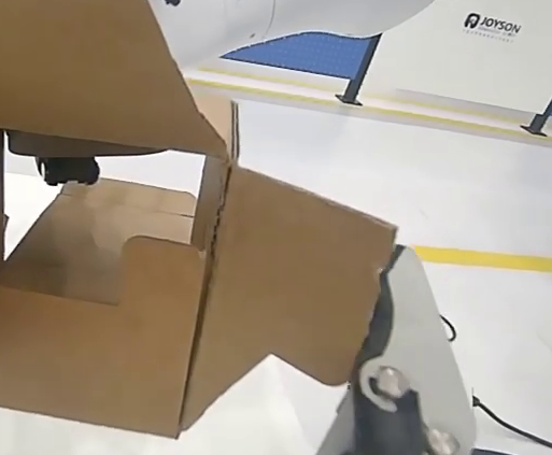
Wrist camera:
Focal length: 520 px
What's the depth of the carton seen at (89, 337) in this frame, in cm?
11.9 centimetres or so.
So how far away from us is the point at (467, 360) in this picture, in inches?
Its depth is about 63.8 inches.
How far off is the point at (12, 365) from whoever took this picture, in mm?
About 120 millimetres from the camera.
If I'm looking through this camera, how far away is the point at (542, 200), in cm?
Somewhere near 291.4 centimetres.
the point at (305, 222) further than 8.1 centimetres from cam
Yes
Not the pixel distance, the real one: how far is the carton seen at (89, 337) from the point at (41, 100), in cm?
Close to 5.9 centimetres.
